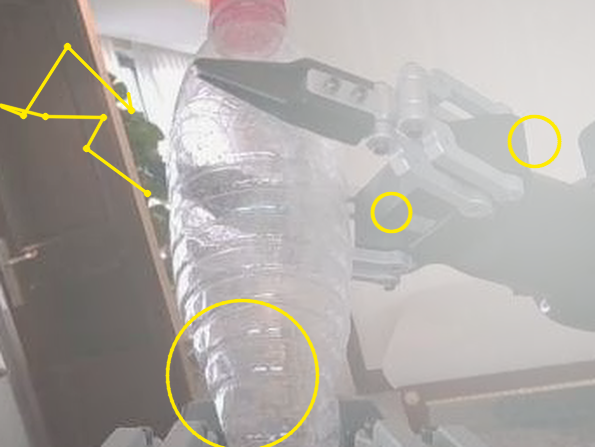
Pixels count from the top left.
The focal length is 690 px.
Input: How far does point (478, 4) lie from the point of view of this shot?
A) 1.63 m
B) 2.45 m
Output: B) 2.45 m
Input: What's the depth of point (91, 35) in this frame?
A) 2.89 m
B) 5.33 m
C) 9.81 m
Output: A) 2.89 m
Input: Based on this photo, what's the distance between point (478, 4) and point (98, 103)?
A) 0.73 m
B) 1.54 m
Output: B) 1.54 m
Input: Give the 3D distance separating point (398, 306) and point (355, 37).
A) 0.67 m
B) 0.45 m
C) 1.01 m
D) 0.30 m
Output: C) 1.01 m
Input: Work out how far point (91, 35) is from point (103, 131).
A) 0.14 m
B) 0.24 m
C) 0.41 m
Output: C) 0.41 m
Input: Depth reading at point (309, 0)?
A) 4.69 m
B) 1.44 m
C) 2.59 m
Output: C) 2.59 m
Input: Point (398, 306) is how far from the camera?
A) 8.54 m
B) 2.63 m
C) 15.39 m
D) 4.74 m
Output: B) 2.63 m
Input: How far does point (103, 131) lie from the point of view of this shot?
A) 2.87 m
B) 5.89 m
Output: A) 2.87 m
